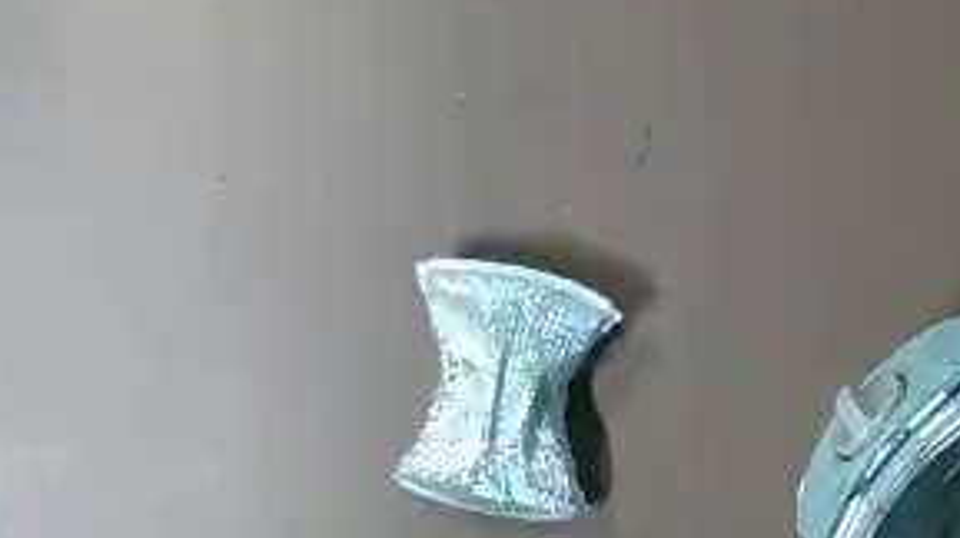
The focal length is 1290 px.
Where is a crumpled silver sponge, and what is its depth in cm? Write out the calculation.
Position in the image: (503, 396)
Opposite edges: (495, 515), (524, 265)
Apparent size = √((524 - 495)² + (515 - 265)²) = 252 px
Actual size ≈ 11.8 cm
Depth = focal length · actual size / apparent size = 1290 · 11.8 / 252 = 60.4 cm
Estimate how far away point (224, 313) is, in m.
0.606
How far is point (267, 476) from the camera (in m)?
0.618
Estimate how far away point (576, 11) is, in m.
0.573
